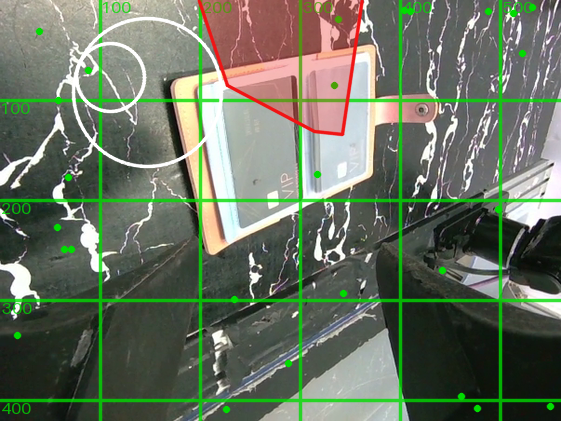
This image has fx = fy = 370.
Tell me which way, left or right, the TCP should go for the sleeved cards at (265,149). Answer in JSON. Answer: {"value": "left"}
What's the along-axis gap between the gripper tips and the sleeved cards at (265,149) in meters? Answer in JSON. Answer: {"value_m": 0.084}
